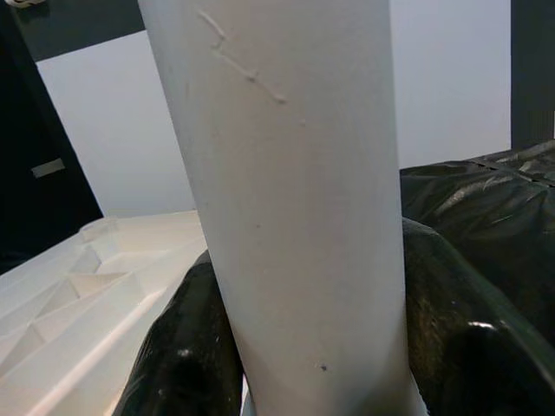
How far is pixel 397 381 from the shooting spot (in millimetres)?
65

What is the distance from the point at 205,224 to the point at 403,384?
0.049 meters

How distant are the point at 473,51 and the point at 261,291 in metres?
0.610

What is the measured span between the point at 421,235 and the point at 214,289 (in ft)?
0.138

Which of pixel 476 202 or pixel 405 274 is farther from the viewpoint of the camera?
pixel 476 202

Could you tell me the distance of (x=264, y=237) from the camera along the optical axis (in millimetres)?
56

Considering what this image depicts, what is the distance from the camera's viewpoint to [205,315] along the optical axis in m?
0.060

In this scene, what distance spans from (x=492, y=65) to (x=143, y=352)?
0.634m

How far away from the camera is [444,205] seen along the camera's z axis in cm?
32.7

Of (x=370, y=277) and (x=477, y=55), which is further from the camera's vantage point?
(x=477, y=55)

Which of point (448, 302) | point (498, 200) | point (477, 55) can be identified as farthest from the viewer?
point (477, 55)

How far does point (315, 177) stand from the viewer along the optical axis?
0.054 meters

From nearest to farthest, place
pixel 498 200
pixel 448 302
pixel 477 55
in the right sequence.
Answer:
pixel 448 302
pixel 498 200
pixel 477 55

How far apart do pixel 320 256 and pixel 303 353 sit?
0.019m

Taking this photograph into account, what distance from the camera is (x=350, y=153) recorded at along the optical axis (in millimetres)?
54

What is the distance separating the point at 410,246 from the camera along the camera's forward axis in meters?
0.068

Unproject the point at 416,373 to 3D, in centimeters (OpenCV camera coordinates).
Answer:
(2.6, 3.2, 6.4)

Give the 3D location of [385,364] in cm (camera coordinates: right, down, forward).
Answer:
(2.0, 3.0, 6.3)

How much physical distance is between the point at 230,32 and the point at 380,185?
0.033 metres

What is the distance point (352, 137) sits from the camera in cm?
5.4

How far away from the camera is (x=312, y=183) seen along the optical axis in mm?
54

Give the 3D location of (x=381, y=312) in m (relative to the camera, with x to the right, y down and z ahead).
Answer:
(0.019, 0.020, 0.061)
